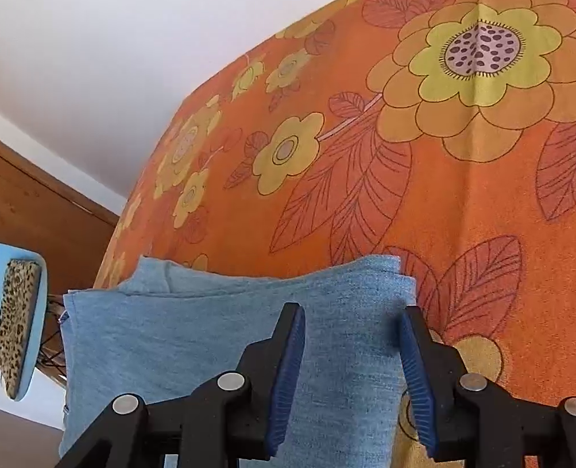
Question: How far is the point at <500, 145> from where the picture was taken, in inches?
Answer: Around 5.7 inches.

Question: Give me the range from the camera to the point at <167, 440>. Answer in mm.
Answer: About 68 millimetres.

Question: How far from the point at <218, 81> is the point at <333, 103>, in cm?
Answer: That's roughly 35.7 centimetres.

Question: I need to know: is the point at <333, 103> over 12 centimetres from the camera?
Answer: Yes.

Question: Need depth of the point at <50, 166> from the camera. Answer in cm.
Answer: Its depth is about 148.2 centimetres.

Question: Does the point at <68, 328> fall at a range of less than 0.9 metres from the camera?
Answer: Yes.

